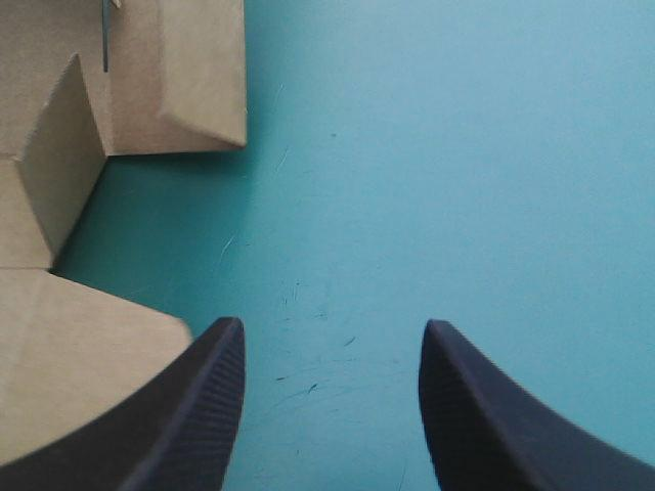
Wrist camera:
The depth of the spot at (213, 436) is 3.8 inches.
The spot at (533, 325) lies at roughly 11.4 inches from the camera.
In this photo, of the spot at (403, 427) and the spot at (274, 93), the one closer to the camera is the spot at (403, 427).
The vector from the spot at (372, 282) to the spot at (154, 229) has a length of 5.7 inches.
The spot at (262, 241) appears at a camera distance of 12.8 inches.
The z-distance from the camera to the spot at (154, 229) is 13.0 inches.
